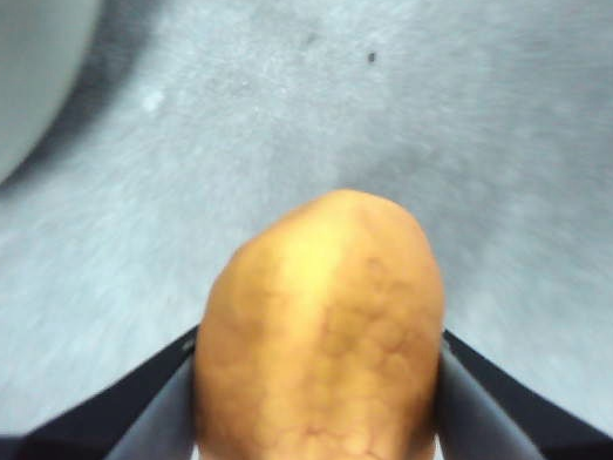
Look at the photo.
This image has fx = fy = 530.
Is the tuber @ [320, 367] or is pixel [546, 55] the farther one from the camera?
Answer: Pixel [546, 55] is farther.
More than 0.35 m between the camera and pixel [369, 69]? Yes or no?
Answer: No.
